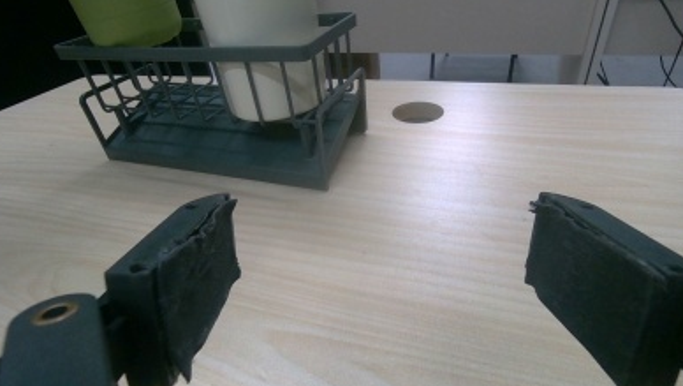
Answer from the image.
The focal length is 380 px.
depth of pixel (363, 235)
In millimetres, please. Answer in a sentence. From where the picture was taken, pixel (363, 235) is about 241mm away.
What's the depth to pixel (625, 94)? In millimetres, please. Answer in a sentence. The range from the camera to pixel (625, 94) is 367mm.
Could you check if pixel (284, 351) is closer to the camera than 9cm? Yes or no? no
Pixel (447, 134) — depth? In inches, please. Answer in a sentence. From where the picture was taken, pixel (447, 134) is about 13.2in away.
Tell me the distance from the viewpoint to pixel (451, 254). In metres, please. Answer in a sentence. Measured from the camera, pixel (451, 254) is 0.220m away.
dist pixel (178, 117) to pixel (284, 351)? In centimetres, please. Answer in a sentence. Pixel (284, 351) lies at a distance from pixel (178, 117) of about 25.2cm.
